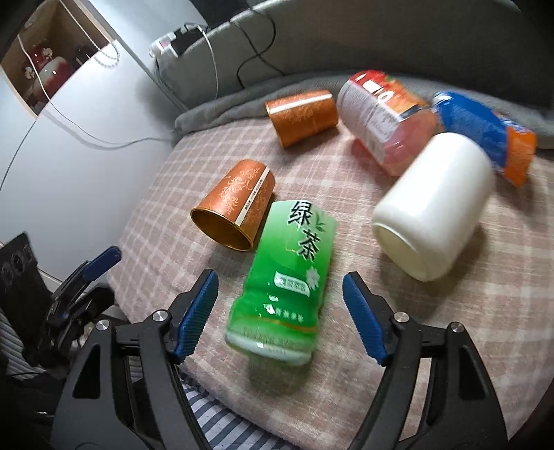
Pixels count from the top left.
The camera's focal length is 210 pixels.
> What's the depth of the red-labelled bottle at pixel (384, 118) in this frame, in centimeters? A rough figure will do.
Roughly 15 cm
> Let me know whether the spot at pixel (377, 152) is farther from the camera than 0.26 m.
No
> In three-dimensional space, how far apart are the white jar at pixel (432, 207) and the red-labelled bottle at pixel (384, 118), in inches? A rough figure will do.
Roughly 4 in
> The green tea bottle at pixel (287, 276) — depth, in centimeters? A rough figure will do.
Roughly 13 cm
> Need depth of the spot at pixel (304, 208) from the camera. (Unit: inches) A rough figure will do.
Roughly 6 in
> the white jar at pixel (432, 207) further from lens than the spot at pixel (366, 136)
No
